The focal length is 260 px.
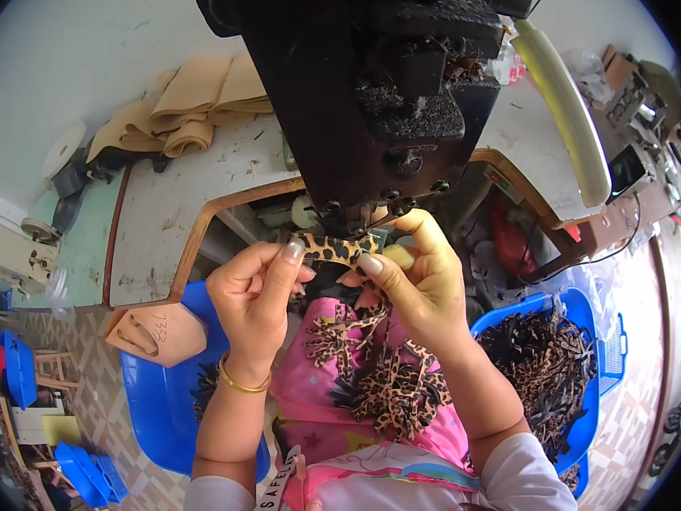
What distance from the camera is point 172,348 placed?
2.100 feet

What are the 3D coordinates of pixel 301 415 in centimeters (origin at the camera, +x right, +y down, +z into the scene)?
(-6.6, 29.1, 40.8)

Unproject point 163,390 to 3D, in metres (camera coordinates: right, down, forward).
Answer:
(-0.600, 0.471, 0.663)

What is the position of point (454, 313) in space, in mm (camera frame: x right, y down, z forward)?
(85, 43, 179)

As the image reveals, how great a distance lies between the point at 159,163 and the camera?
16.34 inches

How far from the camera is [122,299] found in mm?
351

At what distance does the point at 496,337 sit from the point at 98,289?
0.95 meters

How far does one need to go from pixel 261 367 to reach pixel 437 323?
14.6 cm

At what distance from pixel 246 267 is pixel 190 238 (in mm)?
263

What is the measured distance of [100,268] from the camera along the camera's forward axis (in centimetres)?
36.2

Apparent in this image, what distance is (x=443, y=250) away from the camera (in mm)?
181

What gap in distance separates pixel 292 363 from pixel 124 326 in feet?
1.68

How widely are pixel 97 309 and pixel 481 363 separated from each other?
2.093 feet

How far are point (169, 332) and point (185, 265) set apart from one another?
0.41m

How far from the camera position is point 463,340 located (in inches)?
7.49

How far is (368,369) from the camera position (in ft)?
1.54

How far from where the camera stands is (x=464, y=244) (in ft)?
3.19

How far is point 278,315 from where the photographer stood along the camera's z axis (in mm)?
178
